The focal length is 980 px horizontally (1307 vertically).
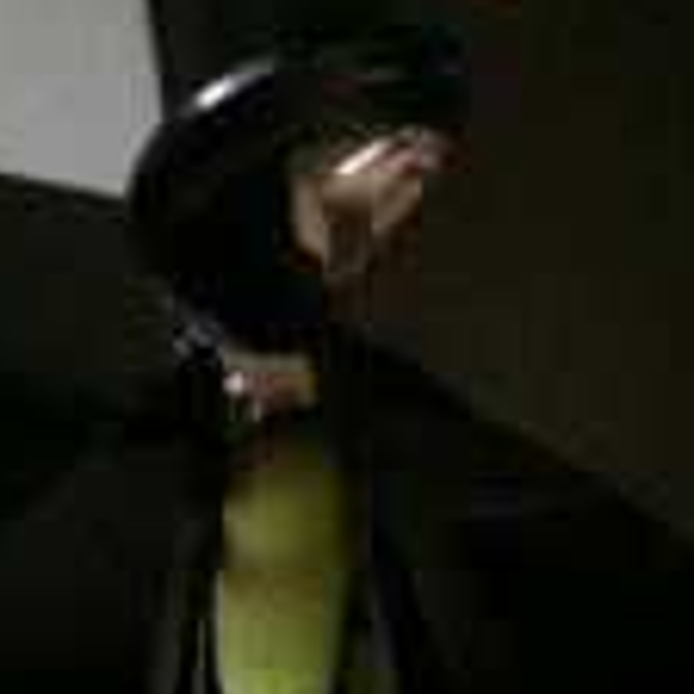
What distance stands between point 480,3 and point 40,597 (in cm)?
18.6

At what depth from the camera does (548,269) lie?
29.1 cm

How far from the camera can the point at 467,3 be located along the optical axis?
24.0cm

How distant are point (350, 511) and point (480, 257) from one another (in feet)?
0.567

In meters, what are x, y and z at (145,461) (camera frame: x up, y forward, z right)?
(-0.009, 0.106, -0.022)

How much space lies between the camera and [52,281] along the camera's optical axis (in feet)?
1.167

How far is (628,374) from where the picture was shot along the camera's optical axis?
312 millimetres

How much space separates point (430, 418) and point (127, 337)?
0.879 feet

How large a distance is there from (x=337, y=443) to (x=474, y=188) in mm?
162

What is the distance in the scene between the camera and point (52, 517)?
94mm

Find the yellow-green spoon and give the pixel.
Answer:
[275, 604]

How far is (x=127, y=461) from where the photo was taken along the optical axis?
105 mm

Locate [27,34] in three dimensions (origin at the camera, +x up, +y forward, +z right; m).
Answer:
(0.070, 0.277, -0.095)

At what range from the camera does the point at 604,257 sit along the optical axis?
0.283 metres

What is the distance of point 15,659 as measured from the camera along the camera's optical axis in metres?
0.074
